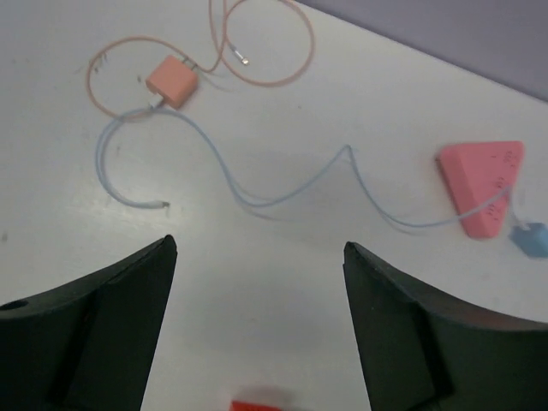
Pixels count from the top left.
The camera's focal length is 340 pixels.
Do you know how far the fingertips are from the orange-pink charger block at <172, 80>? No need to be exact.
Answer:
~29 cm
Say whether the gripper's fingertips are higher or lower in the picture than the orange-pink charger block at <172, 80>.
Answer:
lower
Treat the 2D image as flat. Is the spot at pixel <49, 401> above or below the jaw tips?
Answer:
below
